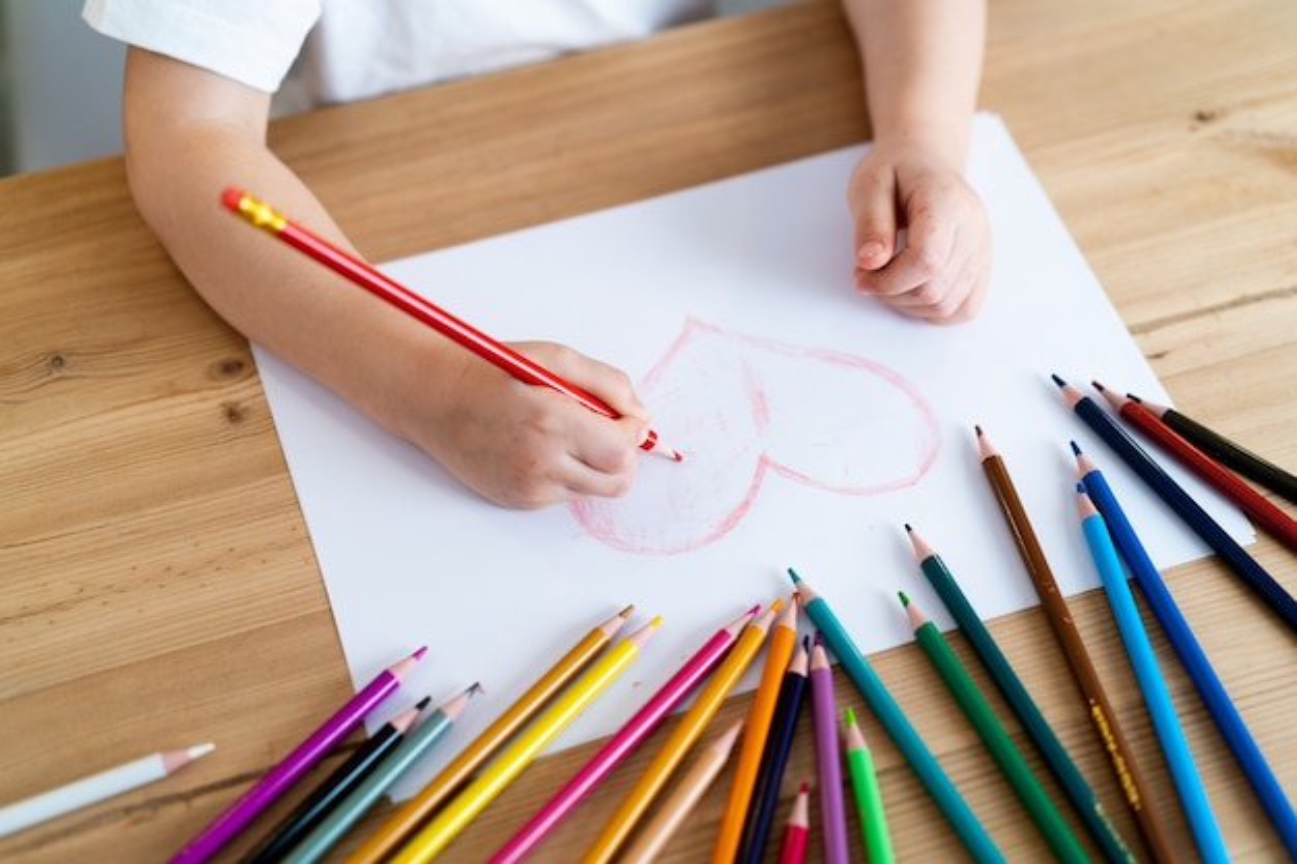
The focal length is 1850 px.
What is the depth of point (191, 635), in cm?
63.0
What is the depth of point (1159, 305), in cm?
70.4
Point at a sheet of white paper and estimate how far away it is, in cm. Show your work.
Position in the image: (746, 432)
Opposite edges: (315, 539), (1128, 340)
Span in pixels = sqrt((1128 - 315)^2 + (539 - 340)^2) = 837 px
Real span: about 30.4 cm
Depth = focal length * real span / span in pixels = 1850 * 30.4 / 837 = 67.2 cm
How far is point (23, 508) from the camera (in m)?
0.659
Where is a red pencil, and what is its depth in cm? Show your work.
Position in the image: (421, 307)
Opposite edges: (222, 195), (682, 456)
Span in pixels = sqrt((682 - 222)^2 + (456 - 195)^2) = 529 px
Real span: about 16.5 cm
Depth = focal length * real span / span in pixels = 1850 * 16.5 / 529 = 57.7 cm
